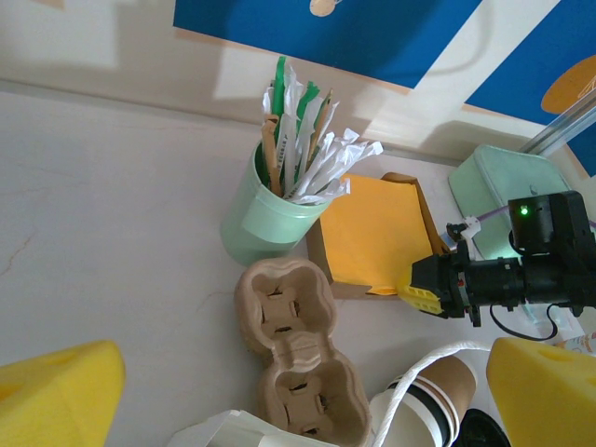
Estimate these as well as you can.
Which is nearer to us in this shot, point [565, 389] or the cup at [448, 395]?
point [565, 389]
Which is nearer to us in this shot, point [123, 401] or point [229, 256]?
point [123, 401]
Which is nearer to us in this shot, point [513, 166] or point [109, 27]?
point [109, 27]
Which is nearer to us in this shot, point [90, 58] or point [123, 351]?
point [123, 351]
